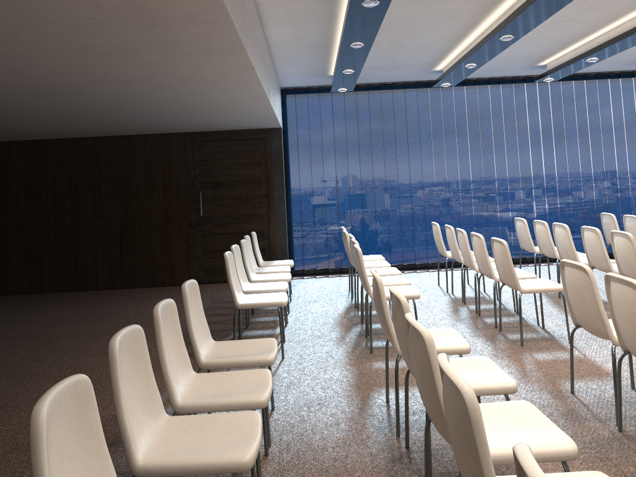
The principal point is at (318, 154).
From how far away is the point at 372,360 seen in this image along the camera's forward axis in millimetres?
4459

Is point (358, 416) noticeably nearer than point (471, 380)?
No

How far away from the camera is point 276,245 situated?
8745 mm

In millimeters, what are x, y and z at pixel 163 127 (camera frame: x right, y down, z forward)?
(-2303, -400, 8123)

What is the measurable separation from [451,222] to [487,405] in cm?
690

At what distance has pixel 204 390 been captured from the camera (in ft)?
8.89

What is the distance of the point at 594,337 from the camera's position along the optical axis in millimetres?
4772

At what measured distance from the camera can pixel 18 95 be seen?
5206 millimetres

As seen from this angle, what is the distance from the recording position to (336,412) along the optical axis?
3465 mm

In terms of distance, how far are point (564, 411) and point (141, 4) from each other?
3.42 meters

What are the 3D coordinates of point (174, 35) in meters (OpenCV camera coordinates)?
(-0.93, -0.77, 3.51)

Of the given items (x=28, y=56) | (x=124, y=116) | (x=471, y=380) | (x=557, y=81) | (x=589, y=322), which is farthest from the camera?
(x=557, y=81)

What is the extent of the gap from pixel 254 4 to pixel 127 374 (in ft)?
11.7

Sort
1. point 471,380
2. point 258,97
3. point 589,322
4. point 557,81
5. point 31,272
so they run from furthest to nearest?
1. point 557,81
2. point 31,272
3. point 258,97
4. point 589,322
5. point 471,380

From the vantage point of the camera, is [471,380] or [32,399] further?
[32,399]

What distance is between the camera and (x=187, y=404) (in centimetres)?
250

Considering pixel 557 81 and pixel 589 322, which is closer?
pixel 589 322

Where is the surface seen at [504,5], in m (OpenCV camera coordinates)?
(1.87, -1.49, 5.45)

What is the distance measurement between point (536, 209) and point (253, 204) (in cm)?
469

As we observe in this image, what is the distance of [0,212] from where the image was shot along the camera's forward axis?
871 cm

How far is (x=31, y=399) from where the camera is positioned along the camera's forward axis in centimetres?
397

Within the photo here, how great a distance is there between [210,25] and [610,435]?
327 cm

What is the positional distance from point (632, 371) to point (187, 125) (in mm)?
6215
